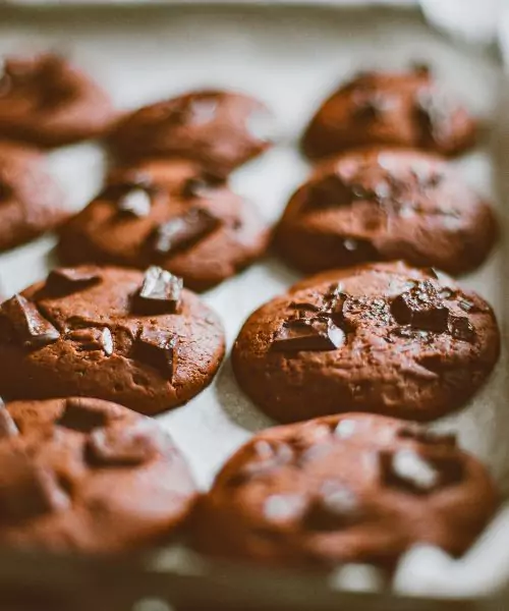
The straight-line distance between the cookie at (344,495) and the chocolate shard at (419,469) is 0.022 metres.
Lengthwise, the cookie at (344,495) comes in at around 0.072 metres.
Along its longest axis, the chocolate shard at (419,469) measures 0.020 metres.
